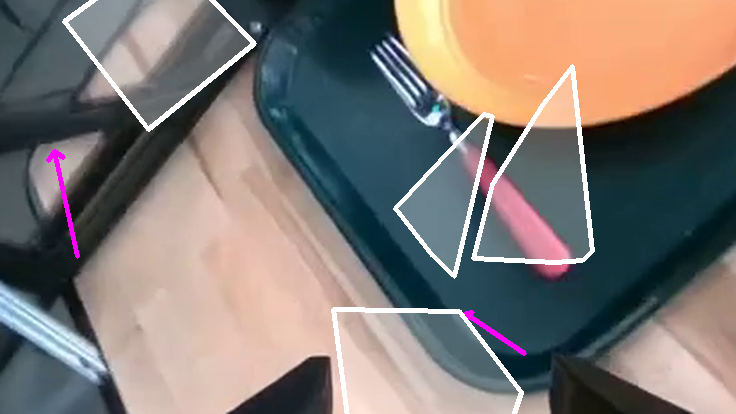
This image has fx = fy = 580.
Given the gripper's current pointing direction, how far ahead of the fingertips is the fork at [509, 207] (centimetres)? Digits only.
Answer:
23.9
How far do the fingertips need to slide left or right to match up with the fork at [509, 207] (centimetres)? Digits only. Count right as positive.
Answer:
+5.9
